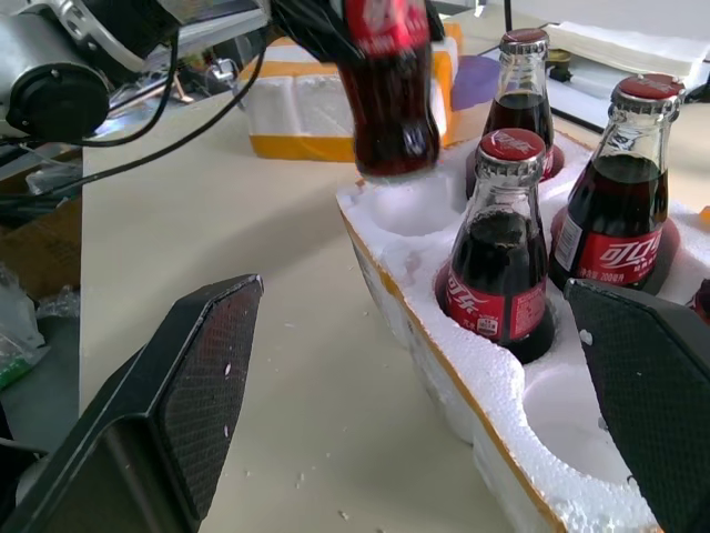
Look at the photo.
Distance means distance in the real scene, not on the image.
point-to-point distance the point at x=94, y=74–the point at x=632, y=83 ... 31 cm.
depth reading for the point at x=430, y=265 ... 25 cm.
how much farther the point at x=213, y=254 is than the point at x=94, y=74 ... 15 cm.
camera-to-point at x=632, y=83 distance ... 19 cm.
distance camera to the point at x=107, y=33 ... 28 cm.
